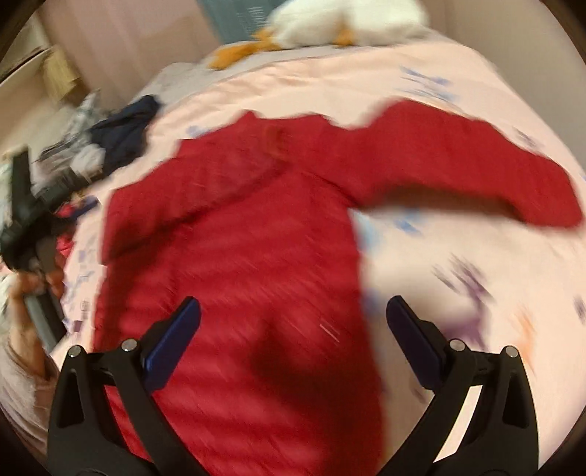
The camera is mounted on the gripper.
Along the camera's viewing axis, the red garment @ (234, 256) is 22.1 centimeters out.
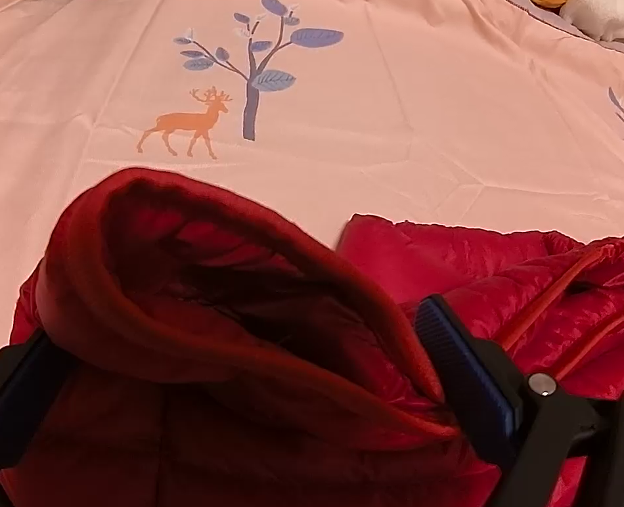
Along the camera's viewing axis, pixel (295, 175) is 27.2 centimeters out.
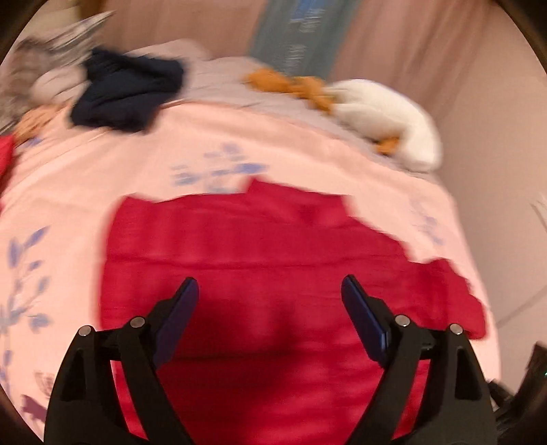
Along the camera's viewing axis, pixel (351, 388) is 16.4 centimeters out.
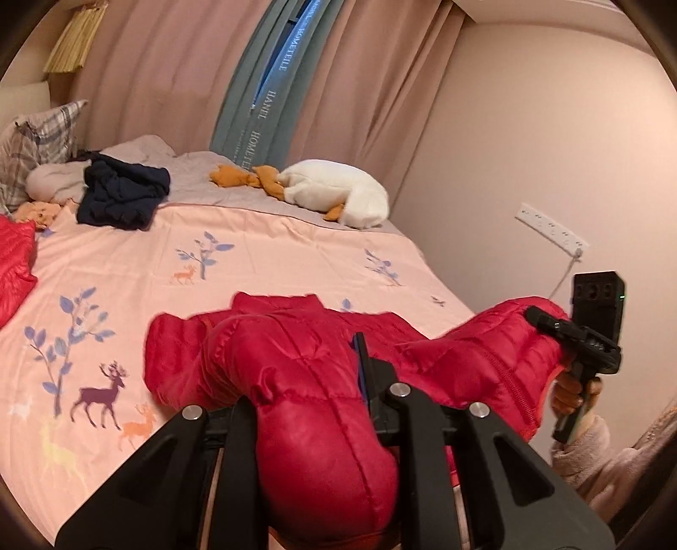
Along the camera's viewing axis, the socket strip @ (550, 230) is 87.9 centimeters out.
